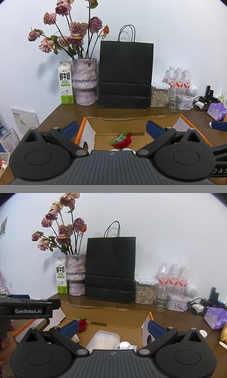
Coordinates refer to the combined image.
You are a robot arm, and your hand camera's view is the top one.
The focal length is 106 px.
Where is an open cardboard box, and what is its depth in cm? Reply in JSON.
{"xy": [127, 121], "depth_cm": 31.7}
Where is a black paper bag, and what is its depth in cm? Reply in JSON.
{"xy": [125, 74], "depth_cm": 48.3}
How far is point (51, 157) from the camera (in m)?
0.047
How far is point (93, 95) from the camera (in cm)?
55.1
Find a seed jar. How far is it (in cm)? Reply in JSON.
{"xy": [158, 96], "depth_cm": 51.2}
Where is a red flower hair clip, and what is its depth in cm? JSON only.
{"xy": [123, 141], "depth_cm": 26.0}
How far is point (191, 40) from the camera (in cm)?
48.8
